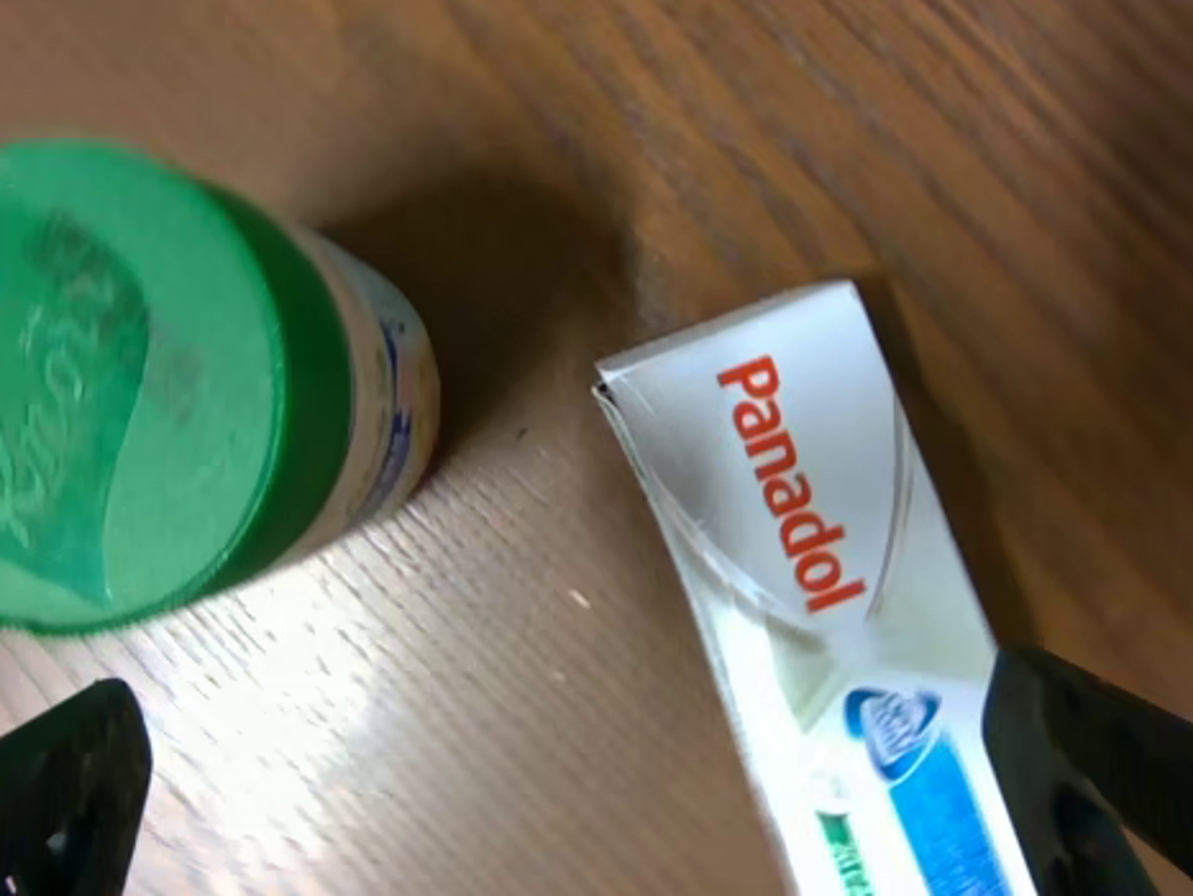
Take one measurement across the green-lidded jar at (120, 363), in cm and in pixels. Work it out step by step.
True size ~ 6.2 cm
Opposite edges: (46, 141), (198, 596)
Apparent size = sqrt((198 - 46)**2 + (596 - 141)**2) = 480 px
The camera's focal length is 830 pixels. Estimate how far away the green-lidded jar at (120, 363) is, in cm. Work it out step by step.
Depth = focal length * true size / apparent size = 830 * 6.2 / 480 = 10.7 cm
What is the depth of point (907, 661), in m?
0.15
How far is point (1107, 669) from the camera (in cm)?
17.3
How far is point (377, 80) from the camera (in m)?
0.19
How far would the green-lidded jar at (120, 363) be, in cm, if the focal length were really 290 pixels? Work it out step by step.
Depth = focal length * true size / apparent size = 290 * 6.2 / 480 = 3.7 cm
